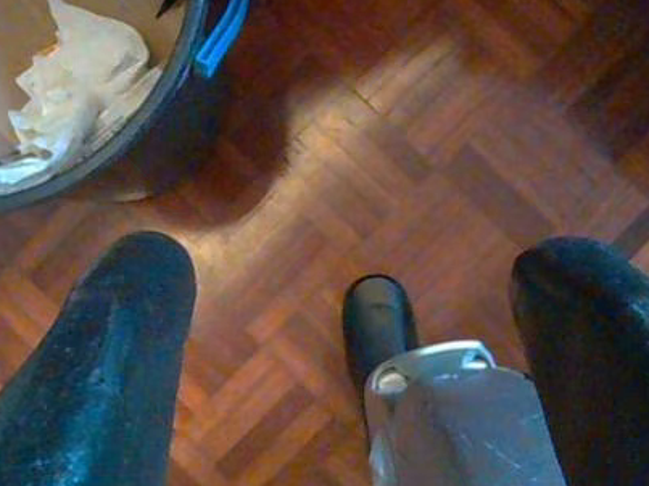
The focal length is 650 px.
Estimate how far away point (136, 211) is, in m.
0.65
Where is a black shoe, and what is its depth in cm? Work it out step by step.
Position in the image: (377, 308)
Edges: (345, 341), (414, 329)
Size in the image = √((414 - 345)² + (341 - 329)²) = 70 px
Real size ≈ 6.6 cm
Distance = focal length × real size / size in the image = 650 × 6.6 / 70 = 61.3 cm
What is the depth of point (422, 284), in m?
0.63
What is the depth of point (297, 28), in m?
0.65
